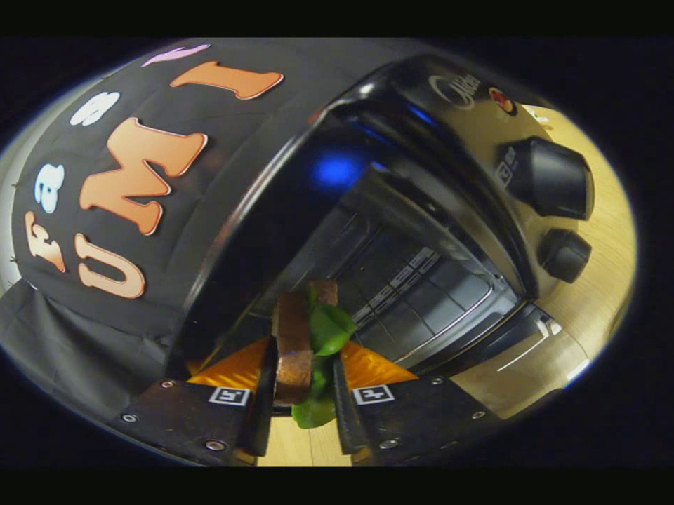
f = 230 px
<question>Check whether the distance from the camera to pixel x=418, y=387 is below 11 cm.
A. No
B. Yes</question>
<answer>B</answer>
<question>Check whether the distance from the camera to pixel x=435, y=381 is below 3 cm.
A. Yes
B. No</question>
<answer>B</answer>
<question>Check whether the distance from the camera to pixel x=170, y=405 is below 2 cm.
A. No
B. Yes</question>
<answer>A</answer>
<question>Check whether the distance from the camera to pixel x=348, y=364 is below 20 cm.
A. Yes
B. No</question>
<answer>A</answer>
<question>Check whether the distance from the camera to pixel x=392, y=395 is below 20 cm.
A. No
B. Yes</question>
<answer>B</answer>
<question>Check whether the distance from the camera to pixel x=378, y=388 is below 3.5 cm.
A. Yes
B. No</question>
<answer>B</answer>
